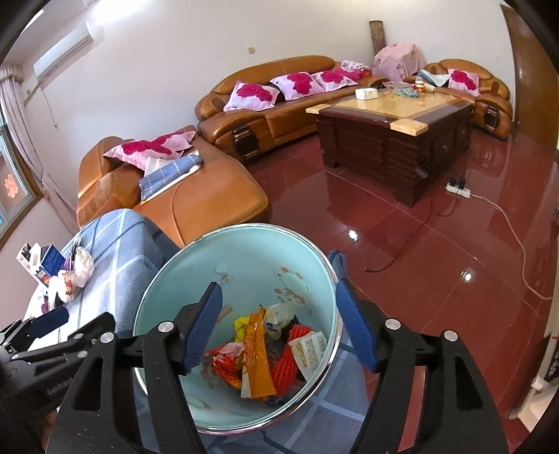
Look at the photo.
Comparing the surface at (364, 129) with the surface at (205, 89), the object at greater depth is the surface at (205, 89).
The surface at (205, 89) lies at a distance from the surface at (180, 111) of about 39.0 cm.
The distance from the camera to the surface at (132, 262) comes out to 24.1 cm.
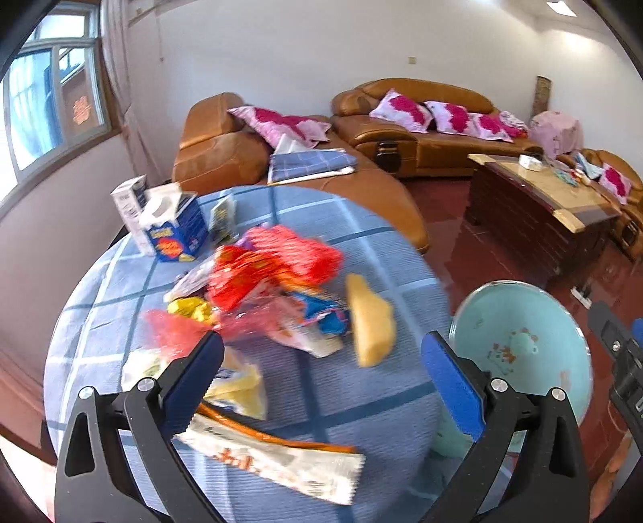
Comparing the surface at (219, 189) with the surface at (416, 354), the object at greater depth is the surface at (219, 189).
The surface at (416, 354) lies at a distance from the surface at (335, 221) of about 22.3 cm.
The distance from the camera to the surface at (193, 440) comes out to 13.7 cm.
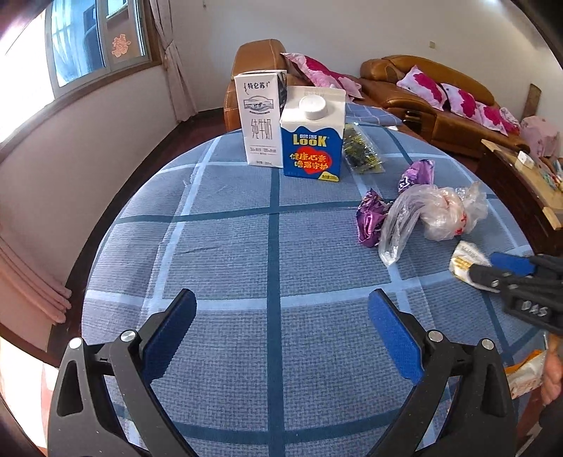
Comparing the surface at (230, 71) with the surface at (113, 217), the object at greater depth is the surface at (230, 71).
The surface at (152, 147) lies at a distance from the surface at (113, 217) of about 79.4 cm.
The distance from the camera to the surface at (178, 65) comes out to 155.5 cm.
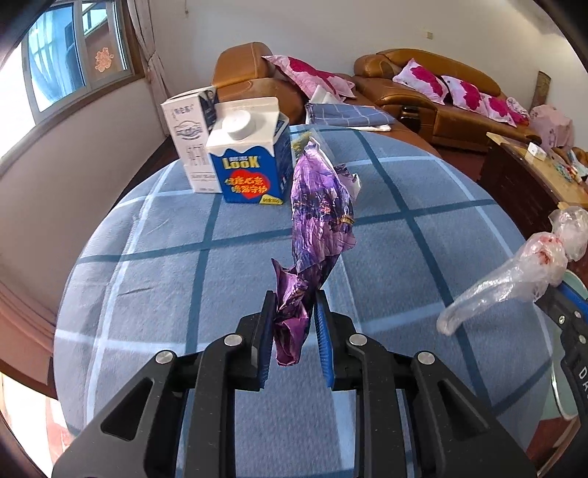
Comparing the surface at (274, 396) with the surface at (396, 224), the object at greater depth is the surface at (396, 224).
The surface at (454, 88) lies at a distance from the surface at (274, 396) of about 255.3 cm.
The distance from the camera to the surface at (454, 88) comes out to 138.8 cm.
